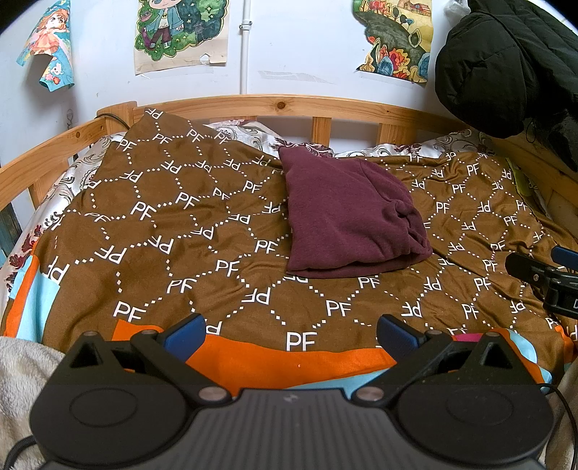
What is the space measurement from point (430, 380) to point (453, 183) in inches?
22.59

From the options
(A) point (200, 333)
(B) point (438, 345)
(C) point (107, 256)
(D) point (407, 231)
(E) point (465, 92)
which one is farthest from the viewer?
(E) point (465, 92)

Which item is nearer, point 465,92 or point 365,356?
point 365,356

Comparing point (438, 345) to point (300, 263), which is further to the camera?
point (300, 263)

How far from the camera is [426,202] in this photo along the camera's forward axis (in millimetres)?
486

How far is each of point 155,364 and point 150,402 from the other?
0.064ft

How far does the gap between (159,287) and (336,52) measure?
689 mm

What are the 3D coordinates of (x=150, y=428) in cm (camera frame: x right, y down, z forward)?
(-3.1, 3.9, 4.3)

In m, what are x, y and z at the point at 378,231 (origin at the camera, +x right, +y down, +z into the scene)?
(0.110, -0.025, 0.334)

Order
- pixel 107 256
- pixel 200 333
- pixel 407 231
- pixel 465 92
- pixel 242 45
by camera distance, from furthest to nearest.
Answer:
pixel 242 45 → pixel 465 92 → pixel 407 231 → pixel 107 256 → pixel 200 333

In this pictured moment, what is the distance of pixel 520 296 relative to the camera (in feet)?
0.996

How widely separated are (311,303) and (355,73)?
631 millimetres

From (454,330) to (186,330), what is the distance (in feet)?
1.054

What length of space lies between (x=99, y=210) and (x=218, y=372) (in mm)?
259

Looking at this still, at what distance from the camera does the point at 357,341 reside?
280 mm

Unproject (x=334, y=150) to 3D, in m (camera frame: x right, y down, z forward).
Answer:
(0.113, -0.271, 0.684)

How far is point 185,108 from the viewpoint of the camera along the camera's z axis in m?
0.552

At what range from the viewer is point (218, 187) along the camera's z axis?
1.467ft

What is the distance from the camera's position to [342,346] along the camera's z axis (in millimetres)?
274

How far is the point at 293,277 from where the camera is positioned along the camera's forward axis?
1.147ft

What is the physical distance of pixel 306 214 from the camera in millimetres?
361

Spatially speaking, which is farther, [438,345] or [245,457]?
[438,345]

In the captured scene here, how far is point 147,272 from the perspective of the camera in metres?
0.278
